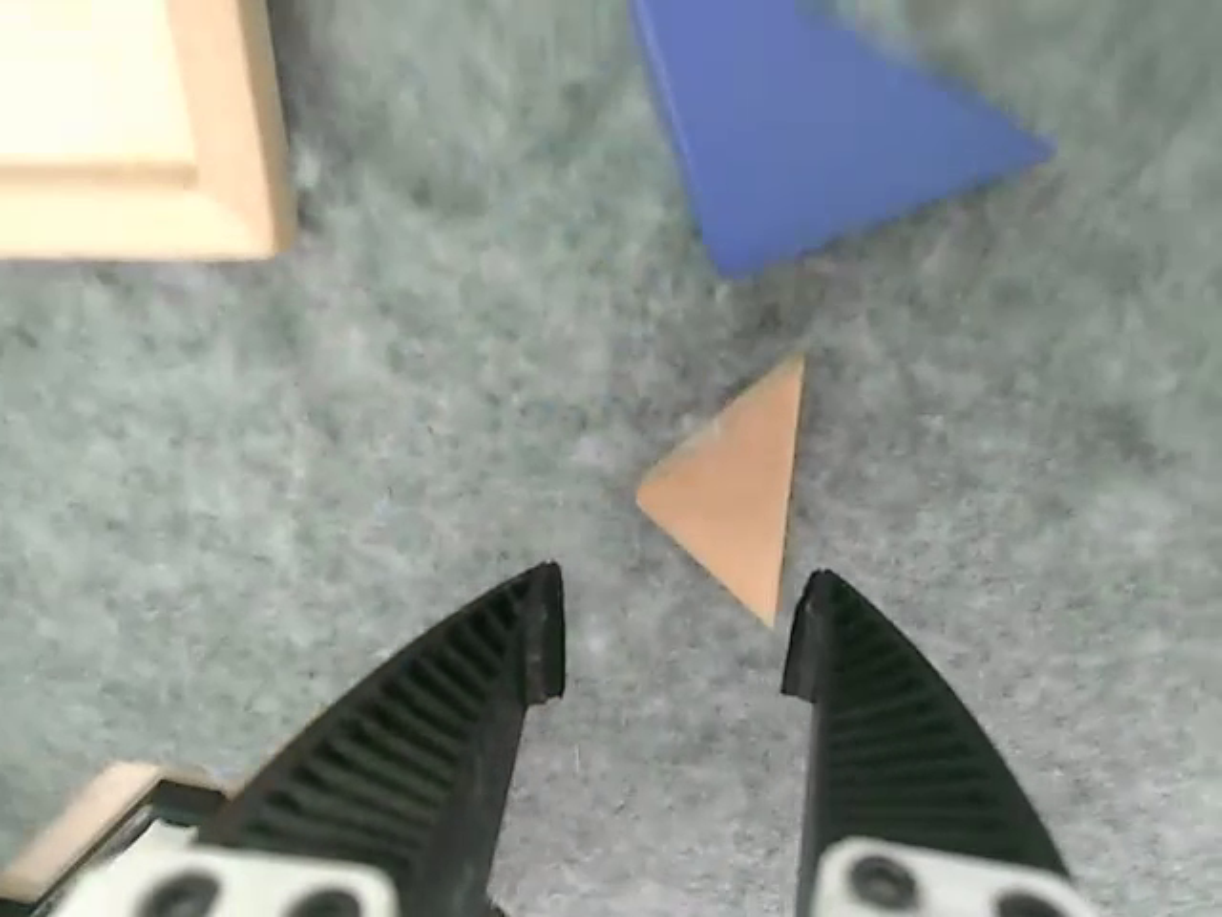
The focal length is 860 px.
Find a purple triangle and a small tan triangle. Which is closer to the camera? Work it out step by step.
Purple triangle: pixel (802, 125), depth ≈ 11.6 cm
Small tan triangle: pixel (736, 490), depth ≈ 14.4 cm
Compare the depths: 11.6 < 14.4
Answer: purple triangle
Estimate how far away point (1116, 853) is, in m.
0.177
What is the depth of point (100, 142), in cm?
12.5
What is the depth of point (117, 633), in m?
0.166
